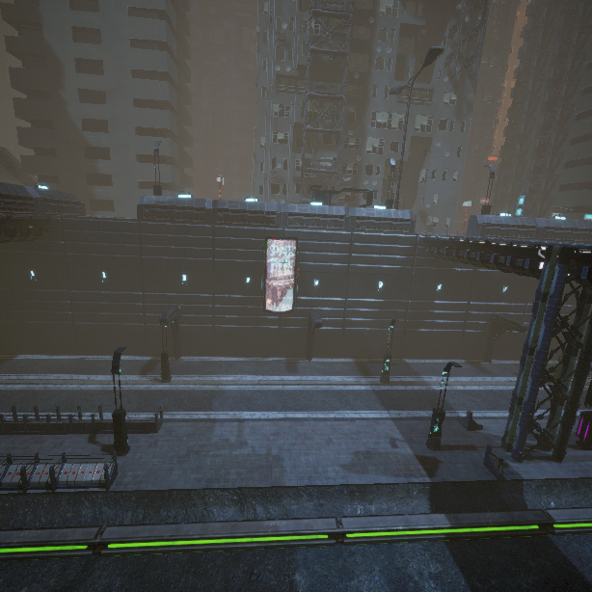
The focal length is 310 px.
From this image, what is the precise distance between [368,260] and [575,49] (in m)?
45.6

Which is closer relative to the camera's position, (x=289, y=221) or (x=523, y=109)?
(x=289, y=221)

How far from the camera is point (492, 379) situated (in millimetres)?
27321

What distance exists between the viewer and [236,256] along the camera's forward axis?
87.3 feet

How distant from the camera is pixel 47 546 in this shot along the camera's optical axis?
12134mm

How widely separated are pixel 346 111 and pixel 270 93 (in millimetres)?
9476

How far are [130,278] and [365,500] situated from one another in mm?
23864

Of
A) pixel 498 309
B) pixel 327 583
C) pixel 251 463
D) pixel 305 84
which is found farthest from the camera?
pixel 305 84

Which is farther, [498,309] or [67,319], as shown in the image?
[498,309]

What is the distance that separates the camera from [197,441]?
1766 centimetres

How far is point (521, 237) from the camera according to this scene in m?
29.2

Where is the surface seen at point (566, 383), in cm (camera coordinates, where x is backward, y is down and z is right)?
(-1756, 490, 1517)

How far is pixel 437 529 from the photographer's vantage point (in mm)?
14189

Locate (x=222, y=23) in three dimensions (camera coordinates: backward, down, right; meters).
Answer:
(-61.67, -54.88, -14.91)

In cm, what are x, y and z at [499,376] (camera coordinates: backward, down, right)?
(-2796, 723, 1827)

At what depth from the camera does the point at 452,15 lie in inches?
1441

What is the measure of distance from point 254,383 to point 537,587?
714 inches

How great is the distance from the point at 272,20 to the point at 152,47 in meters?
13.9

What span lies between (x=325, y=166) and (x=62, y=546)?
1480 inches

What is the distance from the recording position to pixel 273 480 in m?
15.3

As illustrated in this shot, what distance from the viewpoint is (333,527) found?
44.2ft

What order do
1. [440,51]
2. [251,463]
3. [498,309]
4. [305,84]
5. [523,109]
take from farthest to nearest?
[523,109], [305,84], [498,309], [440,51], [251,463]

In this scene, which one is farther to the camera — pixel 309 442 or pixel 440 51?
pixel 440 51
